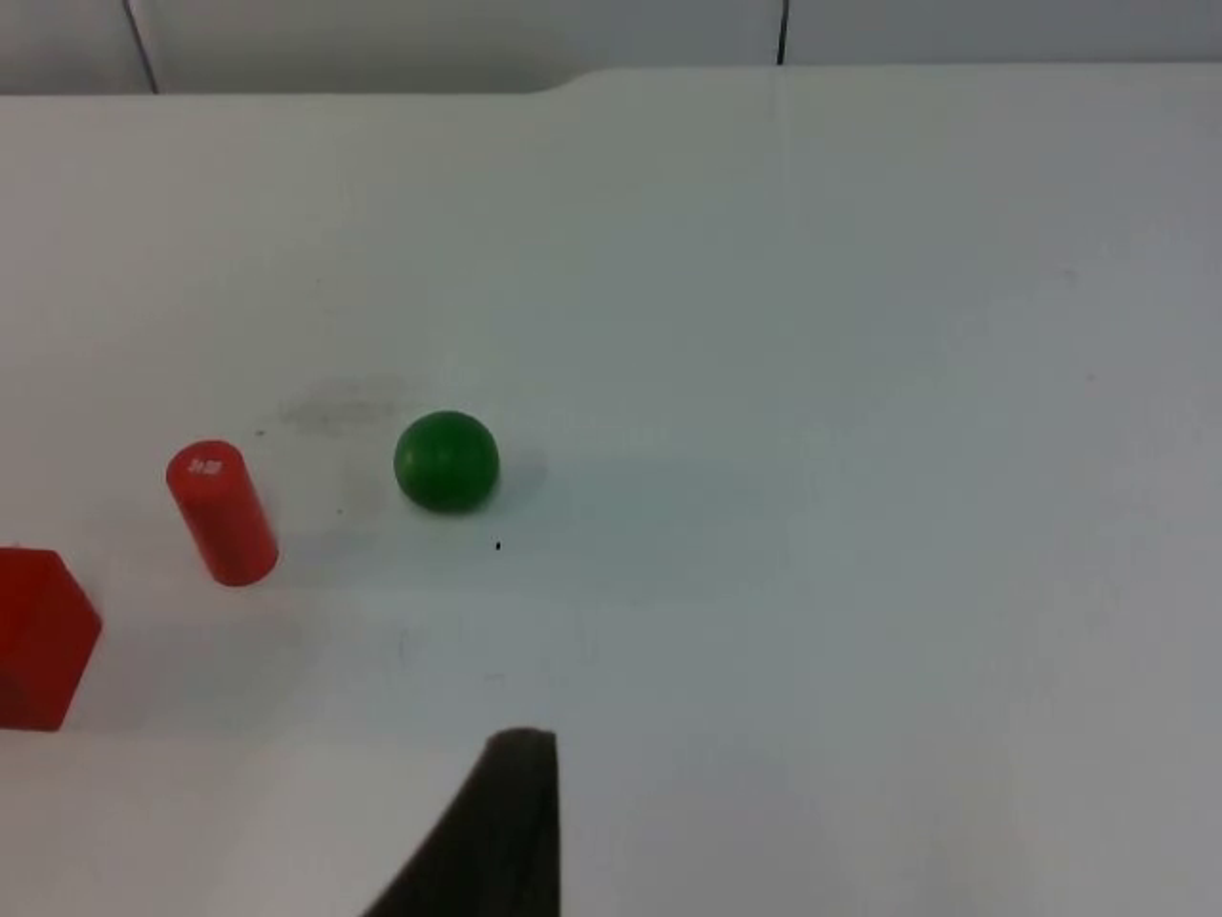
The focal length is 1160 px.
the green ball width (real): 4.3 centimeters.
